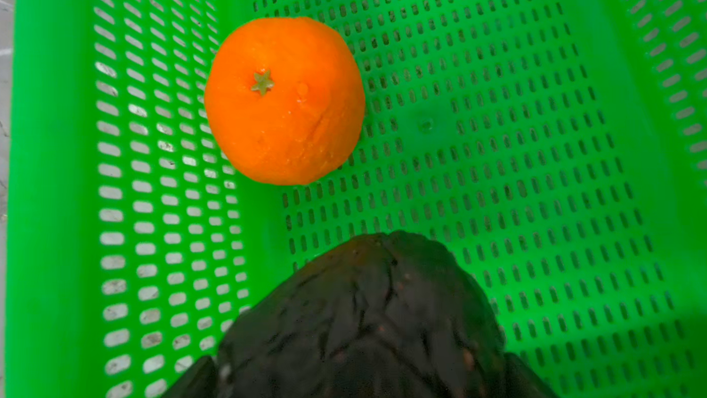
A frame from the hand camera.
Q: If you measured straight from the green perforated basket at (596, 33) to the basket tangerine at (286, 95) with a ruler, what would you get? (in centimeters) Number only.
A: 16
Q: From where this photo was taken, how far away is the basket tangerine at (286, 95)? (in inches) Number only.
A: 5
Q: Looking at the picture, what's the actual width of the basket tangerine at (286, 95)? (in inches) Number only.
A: 3
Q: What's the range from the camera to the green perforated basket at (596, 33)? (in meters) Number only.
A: 0.17
